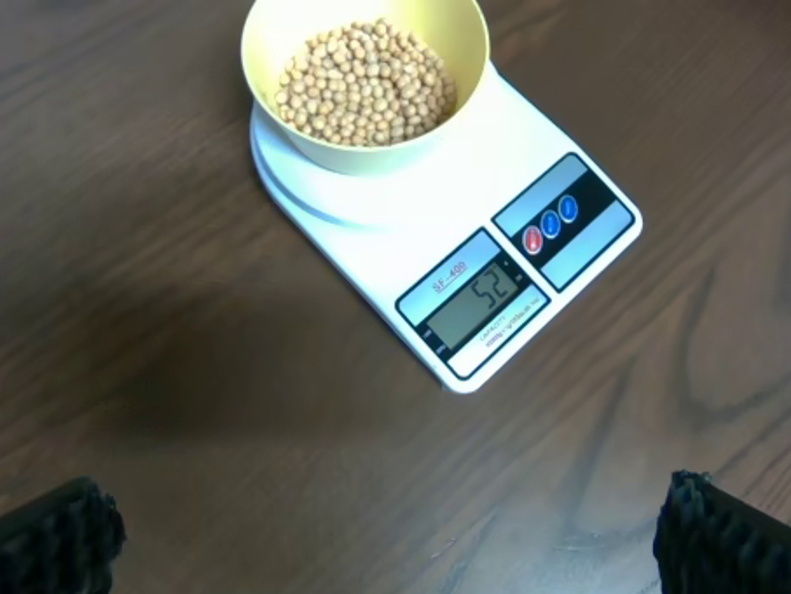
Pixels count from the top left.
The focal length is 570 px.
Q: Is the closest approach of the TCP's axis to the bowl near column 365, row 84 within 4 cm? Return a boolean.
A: false
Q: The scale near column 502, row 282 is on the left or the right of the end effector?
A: right
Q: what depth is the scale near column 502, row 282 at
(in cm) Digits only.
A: 30.6
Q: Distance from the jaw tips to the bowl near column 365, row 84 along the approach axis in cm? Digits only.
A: 25.6
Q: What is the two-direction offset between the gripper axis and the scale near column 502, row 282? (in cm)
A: right 5.9 / down 4.6
